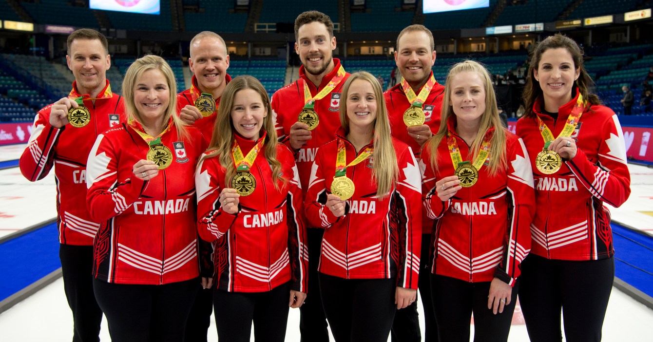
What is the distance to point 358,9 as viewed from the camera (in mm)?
32781

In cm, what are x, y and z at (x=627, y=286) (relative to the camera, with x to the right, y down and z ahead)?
(264, 102, 397)

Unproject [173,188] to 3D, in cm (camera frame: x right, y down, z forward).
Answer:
(-77, 9, 229)

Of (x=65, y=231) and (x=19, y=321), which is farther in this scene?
(x=19, y=321)

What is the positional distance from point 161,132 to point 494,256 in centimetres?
183

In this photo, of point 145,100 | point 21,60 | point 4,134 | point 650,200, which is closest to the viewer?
point 145,100

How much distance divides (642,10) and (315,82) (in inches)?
1030

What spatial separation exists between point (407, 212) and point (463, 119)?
592mm

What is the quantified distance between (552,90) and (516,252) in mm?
887

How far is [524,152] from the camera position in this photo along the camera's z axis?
7.61ft

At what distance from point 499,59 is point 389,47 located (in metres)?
8.24

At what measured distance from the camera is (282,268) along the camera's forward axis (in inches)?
92.7

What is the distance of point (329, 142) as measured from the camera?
252cm

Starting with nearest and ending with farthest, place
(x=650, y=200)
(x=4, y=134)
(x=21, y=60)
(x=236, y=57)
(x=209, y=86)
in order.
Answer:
(x=209, y=86) < (x=650, y=200) < (x=4, y=134) < (x=21, y=60) < (x=236, y=57)

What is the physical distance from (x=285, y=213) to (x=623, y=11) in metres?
28.6

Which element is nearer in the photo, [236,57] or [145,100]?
[145,100]

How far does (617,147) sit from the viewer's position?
7.48 feet

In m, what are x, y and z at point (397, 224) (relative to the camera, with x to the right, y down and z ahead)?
(0.37, 0.28, 2.39)

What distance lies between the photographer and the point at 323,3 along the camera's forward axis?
32125 millimetres

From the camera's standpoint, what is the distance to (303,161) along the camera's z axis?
3021mm

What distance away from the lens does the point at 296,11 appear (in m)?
31.9

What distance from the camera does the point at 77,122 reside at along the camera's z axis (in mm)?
2566

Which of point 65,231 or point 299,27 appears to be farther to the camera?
point 299,27
